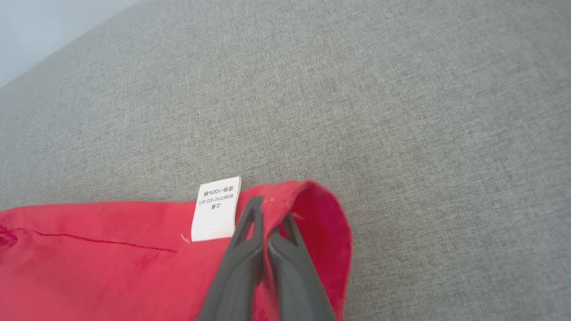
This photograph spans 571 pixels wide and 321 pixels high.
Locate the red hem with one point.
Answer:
(327, 225)

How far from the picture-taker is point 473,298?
116mm

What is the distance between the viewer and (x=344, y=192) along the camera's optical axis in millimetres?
148

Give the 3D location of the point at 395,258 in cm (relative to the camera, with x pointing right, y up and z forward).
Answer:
(5.3, -4.7, 13.0)

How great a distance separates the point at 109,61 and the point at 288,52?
18.6 cm

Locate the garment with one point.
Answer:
(81, 288)

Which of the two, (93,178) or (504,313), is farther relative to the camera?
(93,178)

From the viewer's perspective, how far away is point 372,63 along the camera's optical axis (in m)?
0.174

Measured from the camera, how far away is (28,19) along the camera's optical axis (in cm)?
44.7

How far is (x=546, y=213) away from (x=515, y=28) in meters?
0.103

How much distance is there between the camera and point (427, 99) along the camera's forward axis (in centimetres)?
15.6

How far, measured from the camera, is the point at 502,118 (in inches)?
5.57

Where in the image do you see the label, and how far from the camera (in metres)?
(217, 207), 0.144 metres

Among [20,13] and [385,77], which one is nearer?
[385,77]

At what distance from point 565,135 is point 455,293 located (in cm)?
9.0

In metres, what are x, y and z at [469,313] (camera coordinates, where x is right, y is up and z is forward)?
(0.081, -0.067, 0.115)

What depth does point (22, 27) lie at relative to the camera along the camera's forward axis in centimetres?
45.4

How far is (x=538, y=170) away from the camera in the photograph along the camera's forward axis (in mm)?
128

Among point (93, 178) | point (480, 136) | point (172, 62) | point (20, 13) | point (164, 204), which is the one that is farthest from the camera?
point (20, 13)

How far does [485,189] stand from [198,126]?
0.558 feet
